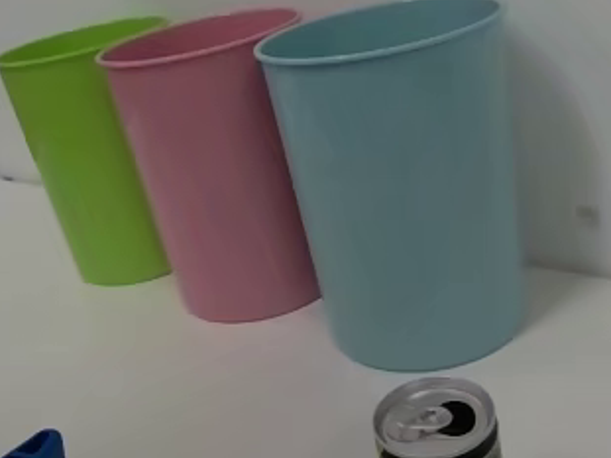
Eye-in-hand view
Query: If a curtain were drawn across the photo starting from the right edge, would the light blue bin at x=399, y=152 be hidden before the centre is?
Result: yes
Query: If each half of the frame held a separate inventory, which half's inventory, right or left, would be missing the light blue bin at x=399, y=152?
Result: left
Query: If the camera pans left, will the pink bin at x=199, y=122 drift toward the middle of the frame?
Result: yes
